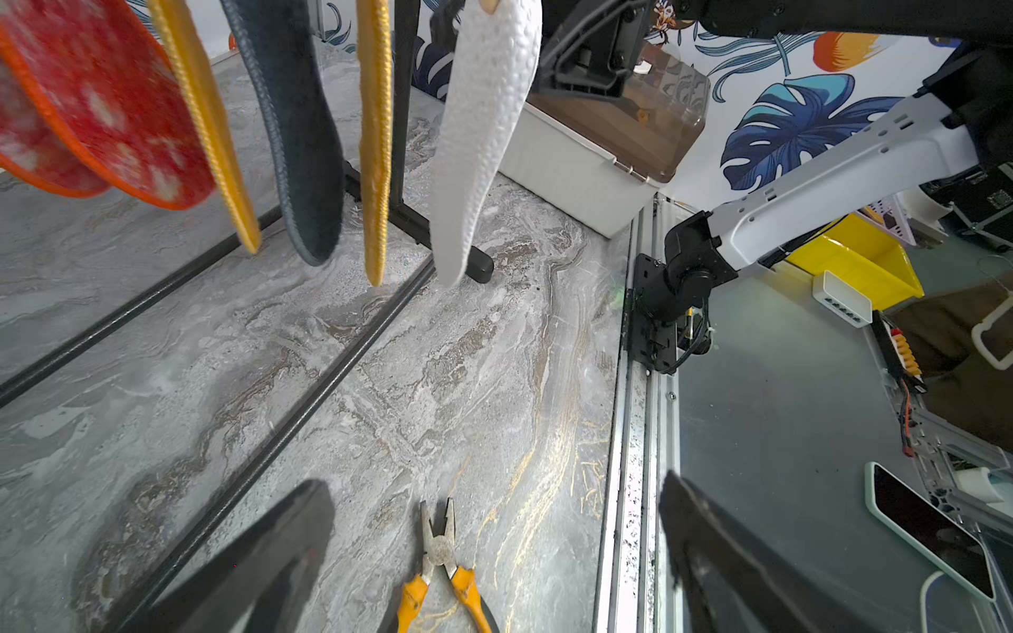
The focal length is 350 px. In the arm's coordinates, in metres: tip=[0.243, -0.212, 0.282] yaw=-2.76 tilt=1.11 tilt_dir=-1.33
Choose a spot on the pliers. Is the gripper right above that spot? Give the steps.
Pliers: pixel (438, 554)
Where the gripper would land: (411, 548)
Gap right in the picture ≈ 0.022 m
Gap up in the picture ≈ -0.004 m
Picture right, in the arm's axes = (cos(yaw), sin(yaw)) = (cos(-2.76), sin(-2.76)) = (-0.928, -0.372)
Picture up, in the arm's axes = (-sin(yaw), cos(yaw)) = (0.372, -0.928)
Move = gap right * picture right + gap up * picture up = 0.022 * (-0.928, -0.372) + (-0.004) * (0.372, -0.928) = (-0.022, -0.004) m
New position = tip + move = (0.243, -0.212) + (-0.022, -0.004) = (0.221, -0.216) m
Length of the move = sqrt((-0.022)^2 + (-0.004)^2) = 0.022 m
Lined up (within 0.02 m)? 0.022 >= 0.02, so no
